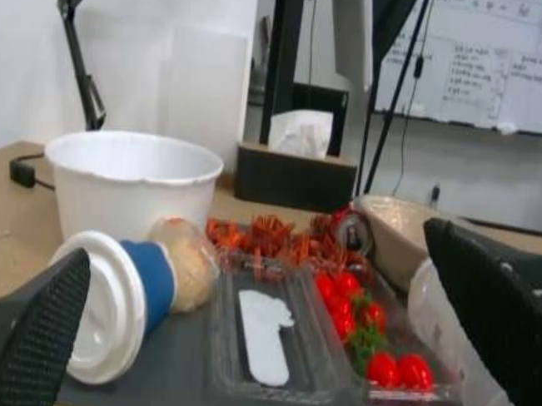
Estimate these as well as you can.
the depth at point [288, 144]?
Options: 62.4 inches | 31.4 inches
31.4 inches
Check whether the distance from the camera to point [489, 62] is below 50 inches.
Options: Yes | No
No
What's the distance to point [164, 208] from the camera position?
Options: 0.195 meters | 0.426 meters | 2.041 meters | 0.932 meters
0.426 meters
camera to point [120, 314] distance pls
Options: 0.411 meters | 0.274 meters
0.274 meters
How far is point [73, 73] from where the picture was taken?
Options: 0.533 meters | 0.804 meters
0.804 meters
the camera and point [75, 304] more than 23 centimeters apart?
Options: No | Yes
No
